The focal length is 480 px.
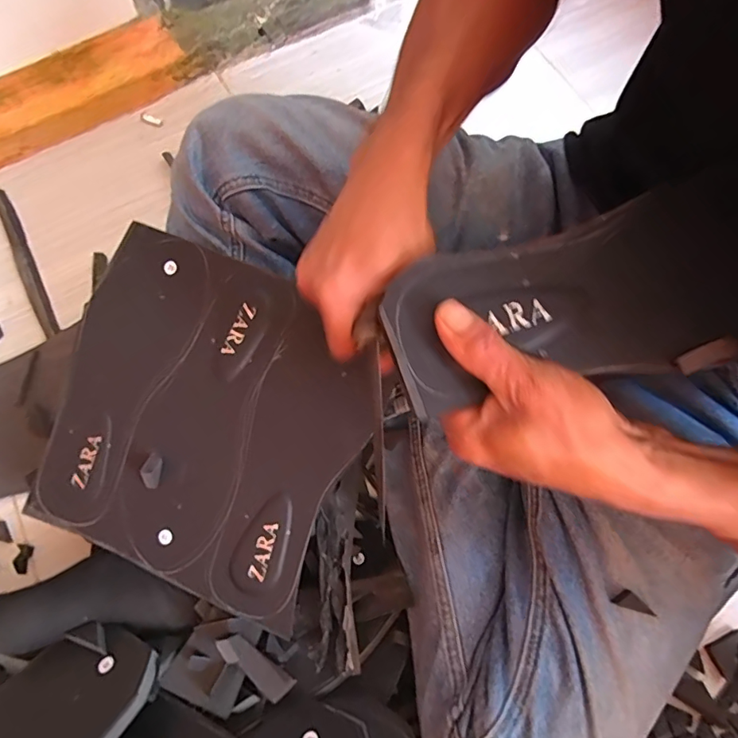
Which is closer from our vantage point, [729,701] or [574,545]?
[574,545]

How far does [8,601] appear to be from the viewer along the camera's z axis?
0.38 metres

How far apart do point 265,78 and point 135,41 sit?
0.16m

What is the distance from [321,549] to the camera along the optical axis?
40.8 centimetres

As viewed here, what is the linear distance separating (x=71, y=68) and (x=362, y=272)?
1.929 ft

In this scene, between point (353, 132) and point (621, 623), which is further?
point (353, 132)

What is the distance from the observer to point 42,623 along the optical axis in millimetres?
373

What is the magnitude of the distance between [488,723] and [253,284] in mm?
348

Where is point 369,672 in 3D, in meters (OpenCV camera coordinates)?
(0.000, 0.239, 0.378)

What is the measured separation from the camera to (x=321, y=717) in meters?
0.35

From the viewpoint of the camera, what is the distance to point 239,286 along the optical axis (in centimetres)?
40.0

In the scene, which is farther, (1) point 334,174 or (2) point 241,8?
(2) point 241,8

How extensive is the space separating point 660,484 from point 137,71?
0.72m

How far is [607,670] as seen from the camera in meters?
0.30

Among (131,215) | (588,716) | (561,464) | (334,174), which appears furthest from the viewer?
(131,215)

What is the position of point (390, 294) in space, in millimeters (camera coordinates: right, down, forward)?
(11, -39, 253)

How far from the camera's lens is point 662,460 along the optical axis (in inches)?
8.94

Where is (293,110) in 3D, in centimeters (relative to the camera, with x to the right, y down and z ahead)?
(-6.3, -21.3, 40.0)

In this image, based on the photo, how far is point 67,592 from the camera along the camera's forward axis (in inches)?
15.25

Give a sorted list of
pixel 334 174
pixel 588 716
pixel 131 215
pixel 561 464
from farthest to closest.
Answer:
pixel 131 215 > pixel 334 174 > pixel 588 716 > pixel 561 464

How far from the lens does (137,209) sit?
58.8 cm

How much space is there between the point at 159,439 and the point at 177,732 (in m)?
0.21

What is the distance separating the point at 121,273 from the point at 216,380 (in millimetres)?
126
